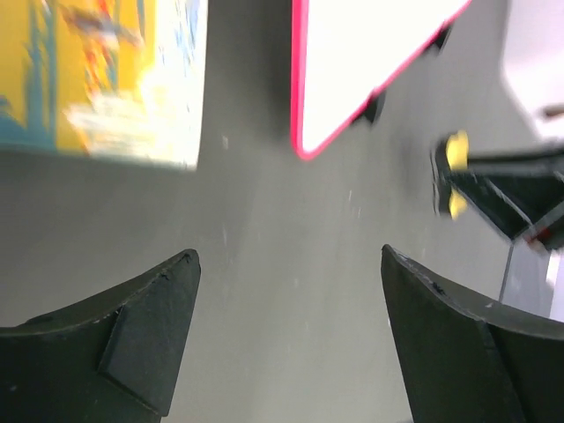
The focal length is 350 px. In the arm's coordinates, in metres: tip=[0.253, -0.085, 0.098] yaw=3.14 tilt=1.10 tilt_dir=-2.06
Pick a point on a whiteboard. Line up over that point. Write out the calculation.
Whiteboard: pixel (351, 68)
Where the gripper would land: (199, 247)
Error right in the image ≈ 0.082 m
Error up in the image ≈ 0.119 m
Image right, in the arm's axes = (cos(yaw), sin(yaw)) = (cos(3.14), sin(3.14)) = (-1.000, 0.002)
Image up, in the arm's axes = (-sin(yaw), cos(yaw)) = (-0.002, -1.000)
Move = error right × image right + error up × image up = 0.082 × (-1.000, 0.002) + 0.119 × (-0.002, -1.000) = (-0.082, -0.119) m
Goal = tip + move = (0.253, -0.085) + (-0.082, -0.119) = (0.171, -0.204) m
Length of the move = √((-0.082)² + (-0.119)²) = 0.145 m
Lined up to begin with (within 0.02 m)? 0.145 ≥ 0.02, so no
